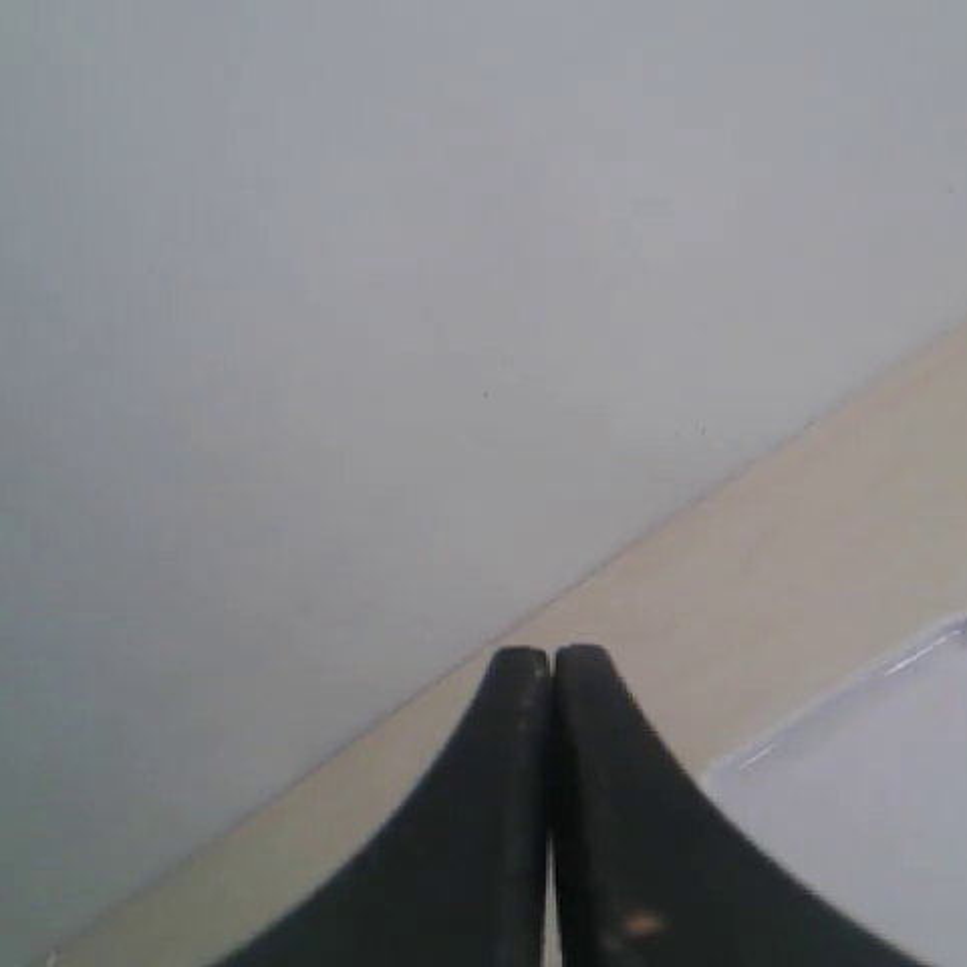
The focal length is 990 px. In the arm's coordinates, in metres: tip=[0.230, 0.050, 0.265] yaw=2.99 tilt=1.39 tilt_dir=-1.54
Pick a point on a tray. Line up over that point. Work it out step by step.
Tray: pixel (949, 806)
Going straight down, the gripper lands: below the picture
Gap right in the picture ≈ -0.052 m
Gap up in the picture ≈ 0.168 m
Picture right, in the arm's axes = (cos(yaw), sin(yaw)) = (cos(2.99), sin(2.99)) = (-0.989, 0.151)
Picture up, in the arm's axes = (-sin(yaw), cos(yaw)) = (-0.151, -0.989)
Move = gap right × picture right + gap up × picture up = -0.052 × (-0.989, 0.151) + 0.168 × (-0.151, -0.989) = (0.026, -0.174) m
Goal = tip + move = (0.230, 0.050) + (0.026, -0.174) = (0.256, -0.124) m
Distance to move = √(0.026² + (-0.174)²) = 0.176 m
Lined up before moving (within 0.02 m)? 0.176 ≥ 0.02, so no
